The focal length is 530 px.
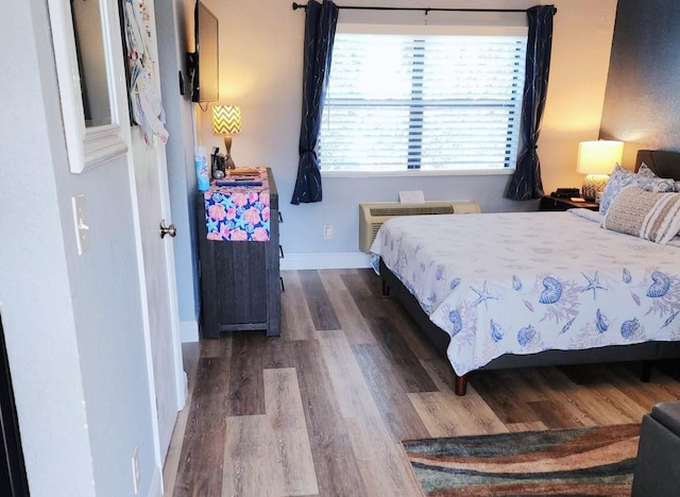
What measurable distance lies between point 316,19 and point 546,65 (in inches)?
77.7

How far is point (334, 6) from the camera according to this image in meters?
4.11

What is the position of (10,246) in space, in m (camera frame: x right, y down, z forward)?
(-0.65, 0.00, 1.05)

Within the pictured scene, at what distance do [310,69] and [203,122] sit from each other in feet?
3.14

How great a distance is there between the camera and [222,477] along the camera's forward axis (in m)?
2.07

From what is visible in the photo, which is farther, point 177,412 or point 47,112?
point 177,412

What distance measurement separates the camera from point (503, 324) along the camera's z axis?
254 cm

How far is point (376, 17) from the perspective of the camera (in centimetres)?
428

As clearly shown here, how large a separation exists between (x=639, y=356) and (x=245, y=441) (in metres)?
2.01

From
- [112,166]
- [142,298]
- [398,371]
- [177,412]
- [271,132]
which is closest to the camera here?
[112,166]

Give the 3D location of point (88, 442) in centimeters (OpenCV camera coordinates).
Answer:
(-56, 43, 118)

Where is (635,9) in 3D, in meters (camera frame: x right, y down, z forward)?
(2.41, -1.96, 4.34)

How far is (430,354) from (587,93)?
3022mm

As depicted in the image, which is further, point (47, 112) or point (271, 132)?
point (271, 132)

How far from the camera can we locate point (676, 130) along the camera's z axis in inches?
155

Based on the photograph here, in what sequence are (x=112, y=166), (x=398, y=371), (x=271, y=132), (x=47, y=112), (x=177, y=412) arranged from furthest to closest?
(x=271, y=132)
(x=398, y=371)
(x=177, y=412)
(x=112, y=166)
(x=47, y=112)

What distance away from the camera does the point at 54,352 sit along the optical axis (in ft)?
3.64

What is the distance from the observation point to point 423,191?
476 cm

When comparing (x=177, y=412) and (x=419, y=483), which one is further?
(x=177, y=412)

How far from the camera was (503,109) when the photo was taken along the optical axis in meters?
4.71

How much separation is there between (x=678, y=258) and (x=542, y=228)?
895mm

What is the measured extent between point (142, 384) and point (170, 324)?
628 millimetres

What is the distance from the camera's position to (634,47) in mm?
4371
